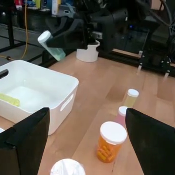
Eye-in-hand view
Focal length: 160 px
Prompt: To aim at the slim pale green bottle at 57,53, must I shift up or down in what my camera sees?
1. up 2. down
Response: 1.

Prompt: is the slim pale green bottle at 57,53 on the gripper's right side
1. Yes 2. No
Response: 2.

Prompt: What is the projected distance from the fingertips to the slim pale green bottle at 57,53 along the approach direction?
1. 43.2 cm 2. 24.0 cm
Response: 2.

